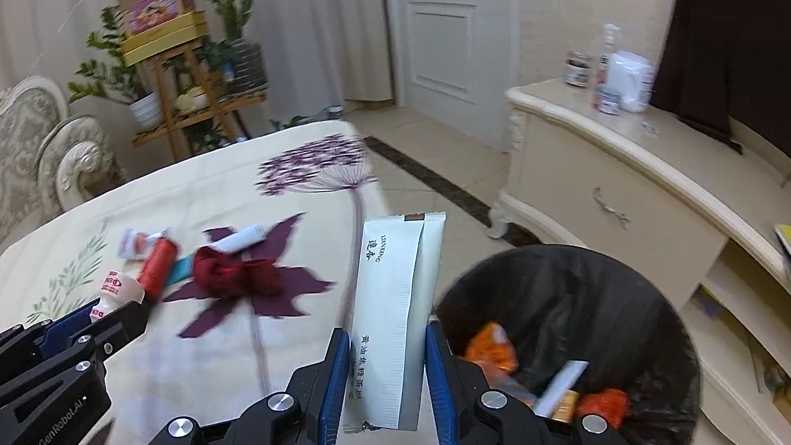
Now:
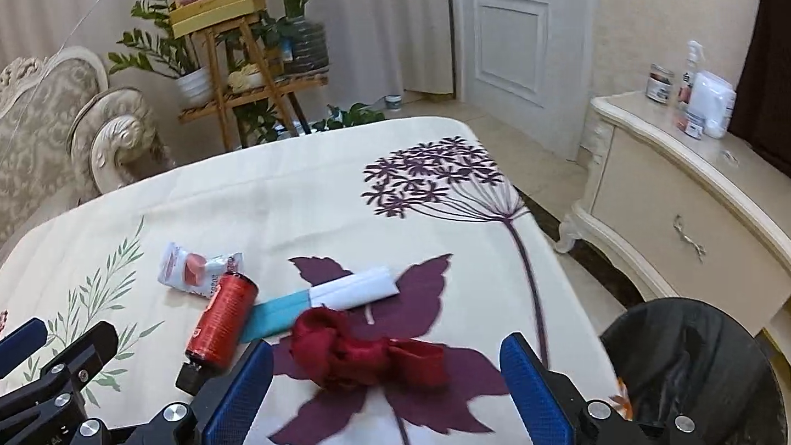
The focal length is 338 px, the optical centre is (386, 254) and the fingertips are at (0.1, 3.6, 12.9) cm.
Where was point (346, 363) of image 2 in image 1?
[221, 279]
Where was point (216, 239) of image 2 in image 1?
[158, 226]
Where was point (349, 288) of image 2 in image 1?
[234, 239]
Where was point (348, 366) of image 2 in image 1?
[222, 280]
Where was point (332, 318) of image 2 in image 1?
[214, 253]
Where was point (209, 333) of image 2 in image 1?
[146, 274]
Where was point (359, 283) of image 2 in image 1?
[240, 235]
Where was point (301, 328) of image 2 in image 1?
[195, 261]
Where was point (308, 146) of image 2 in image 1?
[229, 154]
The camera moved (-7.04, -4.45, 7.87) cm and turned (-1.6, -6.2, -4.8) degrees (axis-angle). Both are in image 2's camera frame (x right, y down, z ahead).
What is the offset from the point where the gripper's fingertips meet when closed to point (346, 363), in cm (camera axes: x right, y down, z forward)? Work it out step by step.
Same point in image 1: (221, 279)
Lens distortion: small
Without the rotation = (221, 279) rotated by (1.6, 6.2, 4.8) degrees = (263, 257)
Disparity in y = 257 - 363 = -106 px
Pixels from centre = 257 - 254 = 3 px
Depth = (focal length · move down - pixels from centre · move ahead) / disparity = (338 · (-4.45) - 3 · 7.87) / (-106) = (-1504.1 - 23.61) / (-106) = -1527.71 / (-106) = 14.4 cm
Right of the camera ≈ -1.7 cm
Down from the camera ≈ 4.8 cm
Offset = (right, down, depth) - fingertips = (-1.7, 4.8, 14.4) - (0.1, 3.6, 12.9) = (-1.8, 1.2, 1.5) cm
If I closed now, would that point be between the fingertips? maybe
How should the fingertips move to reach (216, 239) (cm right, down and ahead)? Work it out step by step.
Same point in image 1: (158, 226)
Lens distortion: too large to triangulate
Depth ≈ 23.5 cm
Right of the camera ≈ -13.0 cm
Down from the camera ≈ -1.1 cm
Offset = (right, down, depth) - fingertips = (-13.0, -1.1, 23.5) - (0.1, 3.6, 12.9) = (-13.1, -4.7, 10.6) cm
If I closed now, would that point be between the fingertips? no
